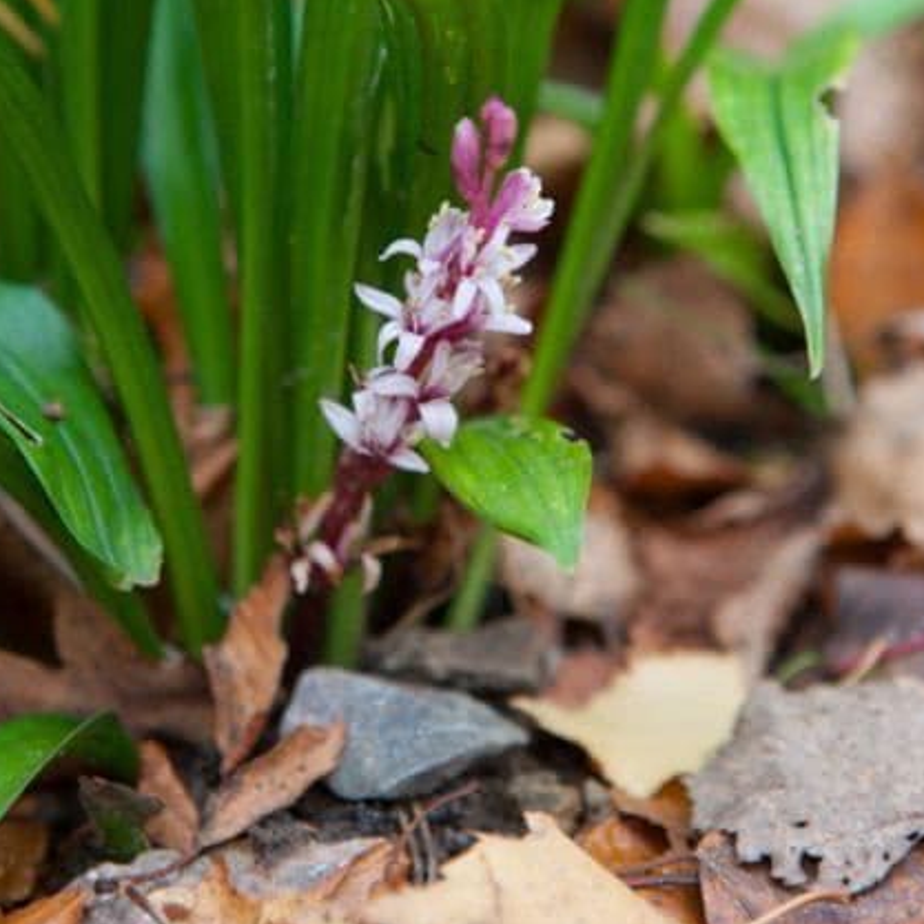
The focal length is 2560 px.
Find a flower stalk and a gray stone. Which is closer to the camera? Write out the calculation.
Flower stalk: pixel (426, 340), depth ≈ 39.7 cm
Gray stone: pixel (397, 732), depth ≈ 43.9 cm
Depths: 39.7 < 43.9
Answer: flower stalk
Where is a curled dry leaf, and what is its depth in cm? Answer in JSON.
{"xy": [652, 716], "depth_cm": 47.3}
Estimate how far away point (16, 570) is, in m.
0.481
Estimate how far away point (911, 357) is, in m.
0.624
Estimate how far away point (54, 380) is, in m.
0.436
